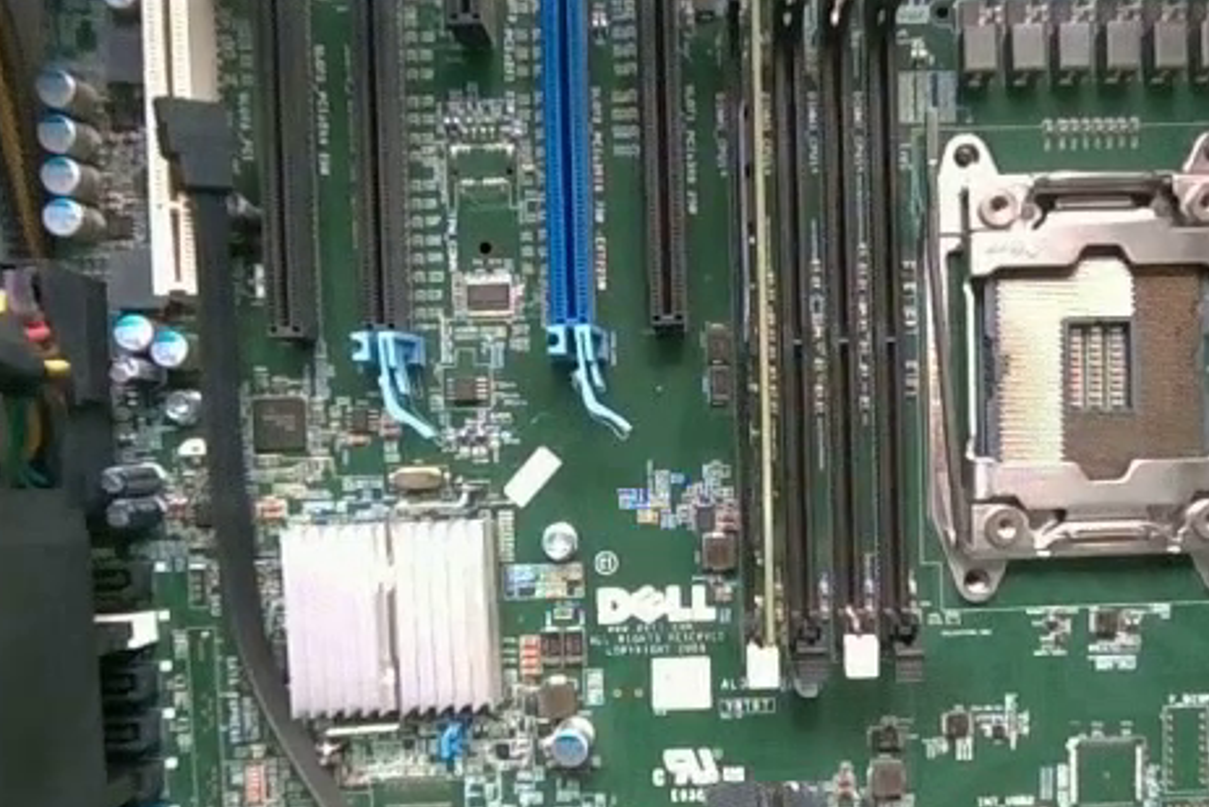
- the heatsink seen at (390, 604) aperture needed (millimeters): 46
